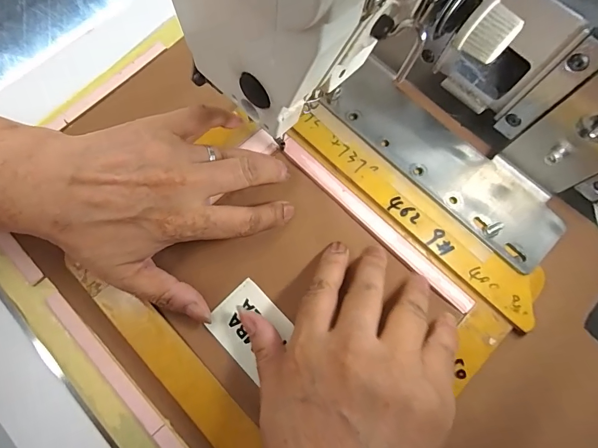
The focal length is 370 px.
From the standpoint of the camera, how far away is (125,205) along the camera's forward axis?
200 millimetres

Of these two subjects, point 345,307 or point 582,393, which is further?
point 582,393

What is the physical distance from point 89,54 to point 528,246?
0.371 metres

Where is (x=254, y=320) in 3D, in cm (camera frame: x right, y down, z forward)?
(-2.7, 5.8, 22.3)

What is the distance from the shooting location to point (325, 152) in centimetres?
27.4

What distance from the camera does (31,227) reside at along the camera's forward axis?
7.64 inches

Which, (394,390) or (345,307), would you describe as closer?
(394,390)

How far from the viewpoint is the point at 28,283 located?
23.1 cm

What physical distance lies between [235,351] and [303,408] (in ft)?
0.224

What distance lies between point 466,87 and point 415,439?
0.224 m

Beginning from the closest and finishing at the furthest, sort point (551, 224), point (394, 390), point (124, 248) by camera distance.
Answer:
1. point (394, 390)
2. point (124, 248)
3. point (551, 224)

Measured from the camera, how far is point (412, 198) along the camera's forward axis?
0.264 meters

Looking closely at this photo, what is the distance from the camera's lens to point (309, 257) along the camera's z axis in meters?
0.255

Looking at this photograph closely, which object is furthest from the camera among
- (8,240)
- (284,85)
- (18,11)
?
(18,11)

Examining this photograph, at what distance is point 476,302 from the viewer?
253 mm

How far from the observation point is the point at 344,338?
189 millimetres

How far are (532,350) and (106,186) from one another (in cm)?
27.7

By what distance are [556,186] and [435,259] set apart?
90 mm

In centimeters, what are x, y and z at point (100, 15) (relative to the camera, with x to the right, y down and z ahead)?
(-17.3, -18.1, 31.1)

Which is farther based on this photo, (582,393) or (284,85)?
(582,393)

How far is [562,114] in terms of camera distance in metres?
0.224

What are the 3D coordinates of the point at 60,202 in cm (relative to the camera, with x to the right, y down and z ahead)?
(-13.1, -1.2, 19.4)

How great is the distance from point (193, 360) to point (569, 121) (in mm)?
259
